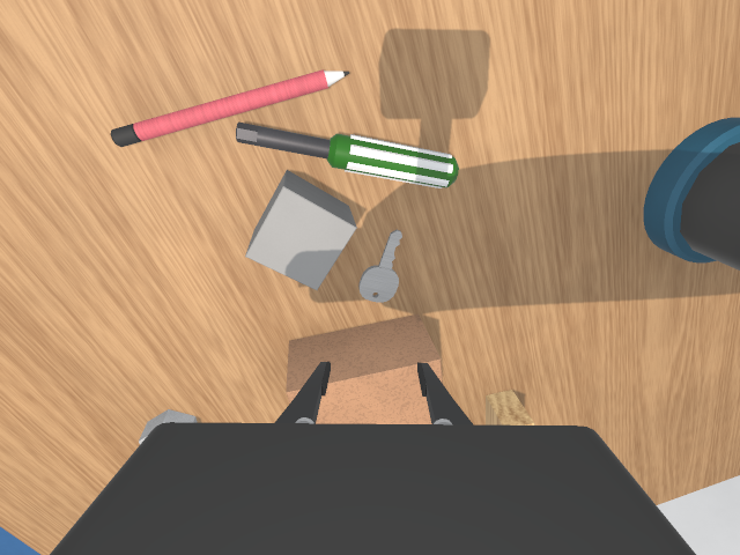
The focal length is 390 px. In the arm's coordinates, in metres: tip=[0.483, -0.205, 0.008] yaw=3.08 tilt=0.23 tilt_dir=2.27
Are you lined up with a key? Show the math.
Key: at (382, 274)
Where the gripper would land: (348, 263)
Offset right in the picture ~ 0.021 m
Offset up in the picture ~ -0.008 m
Picture right, in the arm's axes = (cos(yaw), sin(yaw)) = (cos(3.08), sin(3.08)) = (-0.998, 0.062)
Picture up, in the arm's axes = (-sin(yaw), cos(yaw)) = (-0.062, -0.998)
Move = offset right * picture right + offset up * picture up = 0.021 * (-0.998, 0.062) + (-0.008) * (-0.062, -0.998) = (-0.020, 0.009) m
Target = tip + move = (0.483, -0.205) + (-0.020, 0.009) = (0.463, -0.196) m
Distance to move = sqrt((-0.020)**2 + 0.009**2) = 0.022 m
Lined up (within 0.02 m)? 0.022 >= 0.02, so no
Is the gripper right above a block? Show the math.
Block: at (505, 411)
Where the gripper would land: (348, 263)
Offset right in the picture ~ 0.115 m
Offset up in the picture ~ -0.121 m
Picture right, in the arm's axes = (cos(yaw), sin(yaw)) = (cos(3.08), sin(3.08)) = (-0.998, 0.062)
Picture up, in the arm's axes = (-sin(yaw), cos(yaw)) = (-0.062, -0.998)
Move = offset right * picture right + offset up * picture up = 0.115 * (-0.998, 0.062) + (-0.121) * (-0.062, -0.998) = (-0.107, 0.128) m
Target = tip + move = (0.483, -0.205) + (-0.107, 0.128) = (0.376, -0.077) m
Distance to move = sqrt((-0.107)**2 + 0.128**2) = 0.167 m
Lined up (within 0.02 m)? 0.167 >= 0.02, so no
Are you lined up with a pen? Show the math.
Pen: at (226, 106)
Where the gripper would land: (348, 263)
Offset right in the picture ~ -0.058 m
Offset up in the picture ~ 0.090 m
Picture right, in the arm's axes = (cos(yaw), sin(yaw)) = (cos(3.08), sin(3.08)) = (-0.998, 0.062)
Picture up, in the arm's axes = (-sin(yaw), cos(yaw)) = (-0.062, -0.998)
Move = offset right * picture right + offset up * picture up = -0.058 * (-0.998, 0.062) + 0.090 * (-0.062, -0.998) = (0.052, -0.093) m
Target = tip + move = (0.483, -0.205) + (0.052, -0.093) = (0.535, -0.298) m
Distance to move = sqrt(0.052**2 + (-0.093)**2) = 0.107 m
Lined up (within 0.02 m)? 0.107 >= 0.02, so no
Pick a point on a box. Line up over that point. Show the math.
Box: at (368, 371)
Where the gripper would land: (348, 263)
Offset right in the picture ~ 0.006 m
Offset up in the picture ~ -0.047 m
Picture right, in the arm's axes = (cos(yaw), sin(yaw)) = (cos(3.08), sin(3.08)) = (-0.998, 0.062)
Picture up, in the arm's axes = (-sin(yaw), cos(yaw)) = (-0.062, -0.998)
Move = offset right * picture right + offset up * picture up = 0.006 * (-0.998, 0.062) + (-0.047) * (-0.062, -0.998) = (-0.003, 0.047) m
Target = tip + move = (0.483, -0.205) + (-0.003, 0.047) = (0.480, -0.158) m
Distance to move = sqrt((-0.003)**2 + 0.047**2) = 0.047 m
Already lined up (within 0.02 m)? 0.047 >= 0.02, so no
